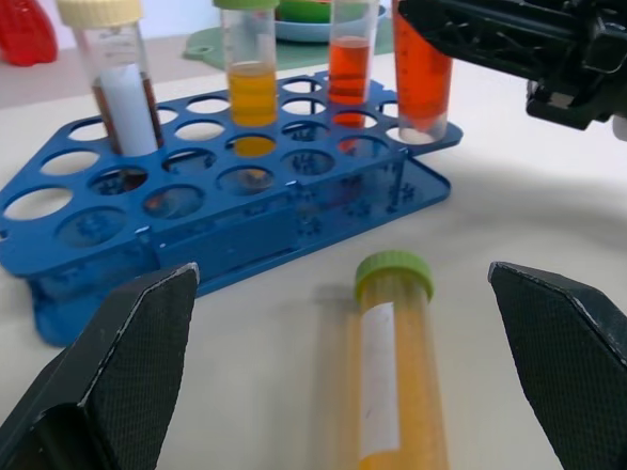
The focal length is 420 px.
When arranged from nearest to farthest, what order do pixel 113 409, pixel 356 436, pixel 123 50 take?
pixel 113 409 < pixel 356 436 < pixel 123 50

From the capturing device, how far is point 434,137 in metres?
0.24

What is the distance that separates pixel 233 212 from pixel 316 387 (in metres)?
0.08

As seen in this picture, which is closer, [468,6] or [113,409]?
[113,409]

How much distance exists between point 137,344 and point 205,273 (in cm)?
13.9

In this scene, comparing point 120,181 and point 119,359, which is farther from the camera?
point 120,181

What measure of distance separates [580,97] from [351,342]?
5.62 inches

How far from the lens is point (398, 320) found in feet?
0.54

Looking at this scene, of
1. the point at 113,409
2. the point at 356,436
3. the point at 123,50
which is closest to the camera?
the point at 113,409

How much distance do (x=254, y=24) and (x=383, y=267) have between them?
141 mm

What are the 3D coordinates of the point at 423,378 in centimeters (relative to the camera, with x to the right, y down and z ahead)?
(3.8, 4.9, 14.5)

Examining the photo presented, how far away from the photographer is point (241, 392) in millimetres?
163

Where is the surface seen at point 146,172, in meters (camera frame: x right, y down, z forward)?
(-0.084, -0.032, 0.214)

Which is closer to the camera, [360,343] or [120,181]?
[360,343]

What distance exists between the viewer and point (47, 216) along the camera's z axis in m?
0.18

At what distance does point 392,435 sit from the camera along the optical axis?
0.13 m

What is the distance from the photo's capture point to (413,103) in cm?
23.0

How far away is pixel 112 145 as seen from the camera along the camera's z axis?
0.733 feet

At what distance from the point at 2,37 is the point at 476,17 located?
535 millimetres

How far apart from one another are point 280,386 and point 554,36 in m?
0.17

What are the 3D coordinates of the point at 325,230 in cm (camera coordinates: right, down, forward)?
(0.6, -0.3, 23.8)

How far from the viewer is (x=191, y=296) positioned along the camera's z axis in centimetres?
9.5

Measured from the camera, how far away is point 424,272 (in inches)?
7.08
